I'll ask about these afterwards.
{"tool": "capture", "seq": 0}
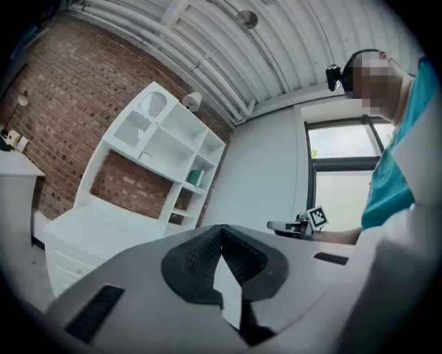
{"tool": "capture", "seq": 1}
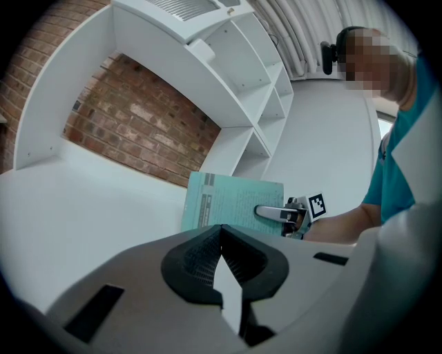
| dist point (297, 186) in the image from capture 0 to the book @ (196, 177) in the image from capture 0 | 922 mm |
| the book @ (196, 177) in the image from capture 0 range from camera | 982 mm |
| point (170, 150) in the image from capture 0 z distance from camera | 1024 mm |
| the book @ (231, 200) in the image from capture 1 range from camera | 242 mm |
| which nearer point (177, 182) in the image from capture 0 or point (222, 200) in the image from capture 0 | point (177, 182) in the image from capture 0 |
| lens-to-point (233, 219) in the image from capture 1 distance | 236 mm |
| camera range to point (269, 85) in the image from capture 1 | 435 mm |
